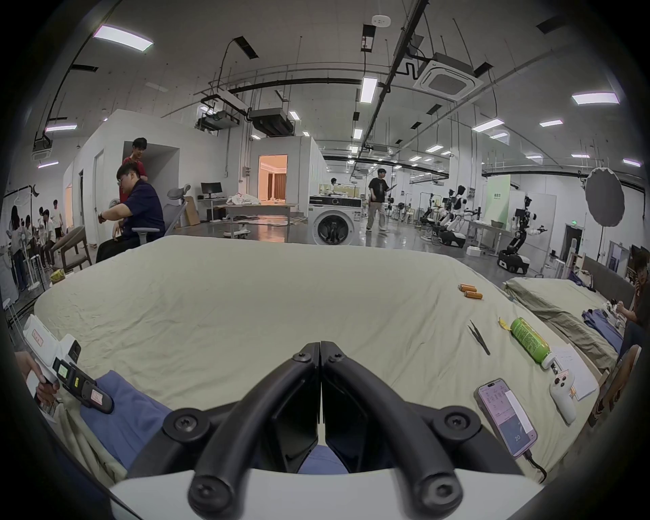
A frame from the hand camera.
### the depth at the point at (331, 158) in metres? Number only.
7.58

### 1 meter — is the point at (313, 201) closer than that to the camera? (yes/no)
No.

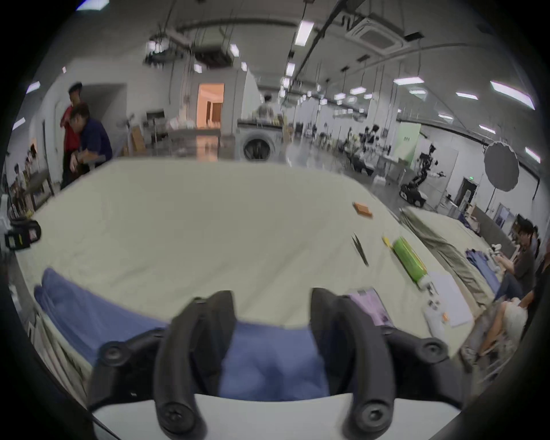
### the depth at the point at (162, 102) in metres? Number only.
4.18

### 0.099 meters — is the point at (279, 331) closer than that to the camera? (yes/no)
No.

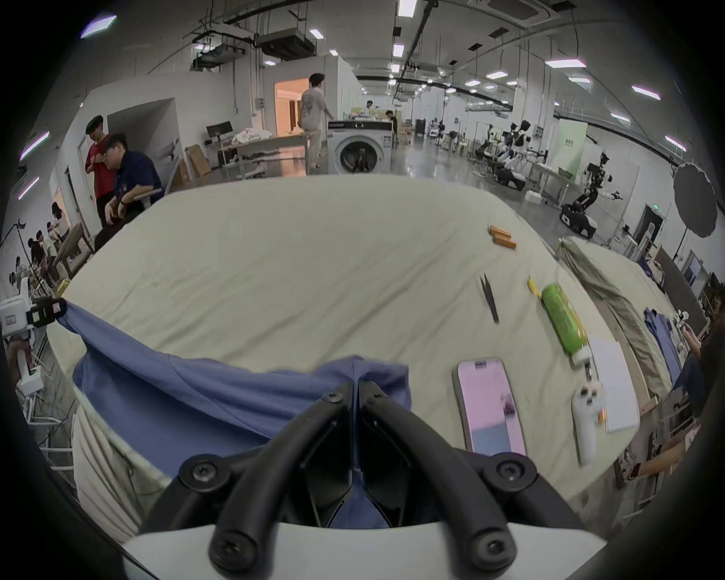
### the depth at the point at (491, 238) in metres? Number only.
0.54

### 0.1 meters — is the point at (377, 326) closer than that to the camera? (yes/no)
No.

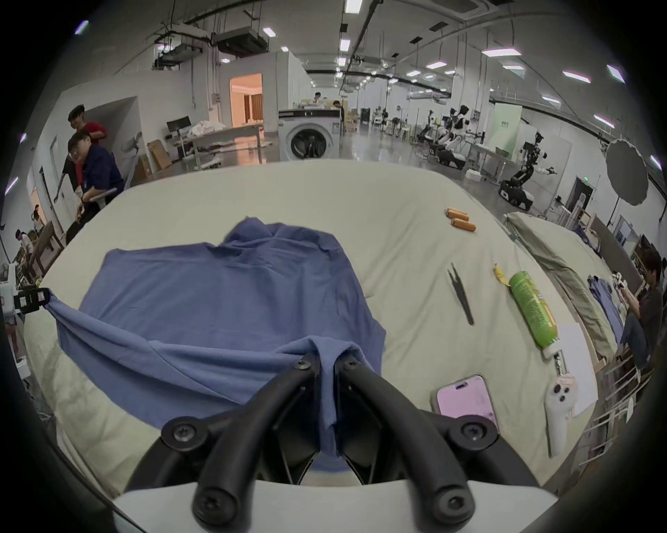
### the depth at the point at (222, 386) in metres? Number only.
0.13

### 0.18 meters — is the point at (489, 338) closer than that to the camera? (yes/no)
No.

